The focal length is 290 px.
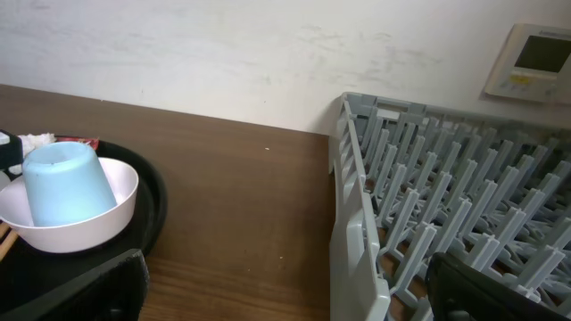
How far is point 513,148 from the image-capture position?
1.687 feet

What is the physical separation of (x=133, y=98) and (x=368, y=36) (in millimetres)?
497

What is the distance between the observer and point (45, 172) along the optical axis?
0.251 metres

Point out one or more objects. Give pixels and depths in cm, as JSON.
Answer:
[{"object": "white bowl", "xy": [98, 226], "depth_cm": 28.3}]

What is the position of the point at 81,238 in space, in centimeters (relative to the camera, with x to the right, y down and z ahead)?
(-19.4, 7.6, 27.6)

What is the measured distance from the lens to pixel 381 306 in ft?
0.572

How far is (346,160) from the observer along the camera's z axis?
0.354m

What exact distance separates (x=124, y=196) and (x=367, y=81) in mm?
458

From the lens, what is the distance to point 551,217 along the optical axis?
43.6 centimetres

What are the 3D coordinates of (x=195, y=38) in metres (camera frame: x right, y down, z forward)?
(-0.167, -0.232, 0.554)

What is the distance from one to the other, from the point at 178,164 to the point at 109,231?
17.2 centimetres

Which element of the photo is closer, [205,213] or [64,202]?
[64,202]

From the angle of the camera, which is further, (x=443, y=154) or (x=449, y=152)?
(x=443, y=154)

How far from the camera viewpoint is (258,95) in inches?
23.41

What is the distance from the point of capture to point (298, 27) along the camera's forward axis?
527 millimetres

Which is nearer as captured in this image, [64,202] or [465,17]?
[64,202]

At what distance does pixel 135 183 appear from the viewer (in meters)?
0.316

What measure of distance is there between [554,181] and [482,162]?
0.318 ft
